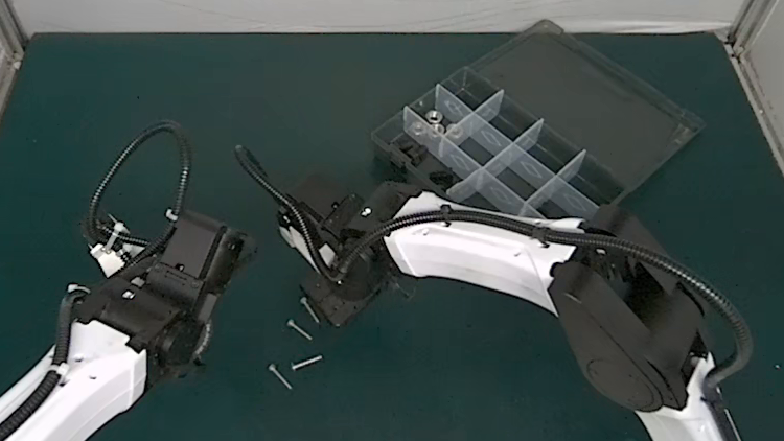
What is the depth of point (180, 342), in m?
0.607
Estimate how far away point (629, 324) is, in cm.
54.1
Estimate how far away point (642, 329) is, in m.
0.543
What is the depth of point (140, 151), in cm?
72.5
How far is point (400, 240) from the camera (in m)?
0.664
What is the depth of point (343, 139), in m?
1.063
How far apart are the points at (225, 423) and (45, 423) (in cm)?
39.4
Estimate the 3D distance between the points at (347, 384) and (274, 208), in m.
0.250
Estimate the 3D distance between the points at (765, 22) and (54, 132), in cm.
112.5
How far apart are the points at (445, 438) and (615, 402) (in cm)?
31.9
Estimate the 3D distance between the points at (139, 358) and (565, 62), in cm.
87.2
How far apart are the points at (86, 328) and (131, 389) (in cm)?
5.6
